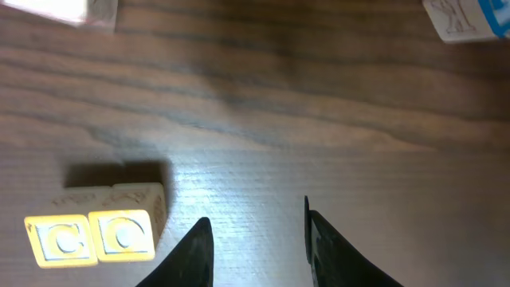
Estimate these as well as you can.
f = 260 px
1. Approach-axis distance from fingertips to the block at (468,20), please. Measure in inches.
2.5 in
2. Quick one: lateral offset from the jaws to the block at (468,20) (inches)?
Right 4.0 in
